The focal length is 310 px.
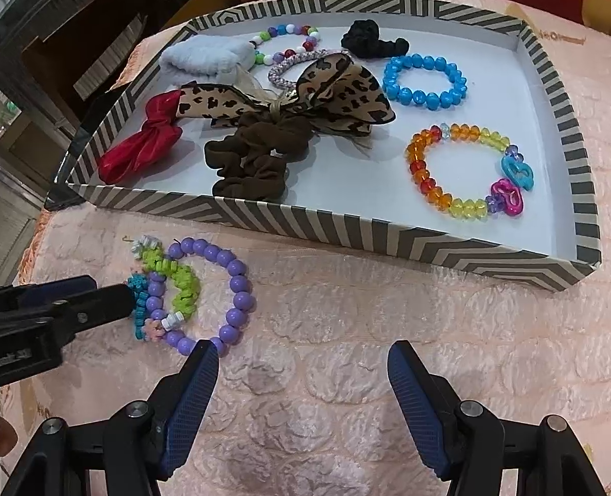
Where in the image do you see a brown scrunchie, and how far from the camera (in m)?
[255,158], 0.163 m

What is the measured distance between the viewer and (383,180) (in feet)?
0.535

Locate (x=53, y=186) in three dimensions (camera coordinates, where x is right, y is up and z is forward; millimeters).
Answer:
(-255, 67, 239)

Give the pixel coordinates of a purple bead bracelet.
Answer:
(240, 291)

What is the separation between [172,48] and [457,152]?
0.238 metres

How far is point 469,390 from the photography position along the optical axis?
0.115 m

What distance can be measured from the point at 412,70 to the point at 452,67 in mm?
30

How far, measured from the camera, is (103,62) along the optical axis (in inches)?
14.30

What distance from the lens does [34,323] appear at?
7.8cm

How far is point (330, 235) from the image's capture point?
141 millimetres

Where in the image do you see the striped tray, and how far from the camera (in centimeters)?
[346, 236], 13.6 centimeters

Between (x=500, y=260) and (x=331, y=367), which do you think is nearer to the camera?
(x=500, y=260)

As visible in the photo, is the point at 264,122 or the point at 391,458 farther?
the point at 264,122

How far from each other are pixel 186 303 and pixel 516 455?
6.22 inches

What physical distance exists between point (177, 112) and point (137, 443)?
0.197 m

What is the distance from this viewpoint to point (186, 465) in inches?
4.90

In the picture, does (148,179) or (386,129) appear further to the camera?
(148,179)

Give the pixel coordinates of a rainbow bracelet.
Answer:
(463, 170)

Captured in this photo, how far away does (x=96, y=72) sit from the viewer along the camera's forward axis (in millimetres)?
355

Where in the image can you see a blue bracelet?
(424, 83)

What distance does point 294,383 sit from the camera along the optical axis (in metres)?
0.134

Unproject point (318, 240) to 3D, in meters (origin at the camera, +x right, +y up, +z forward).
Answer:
(0.006, 0.004, 0.152)

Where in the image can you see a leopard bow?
(295, 100)
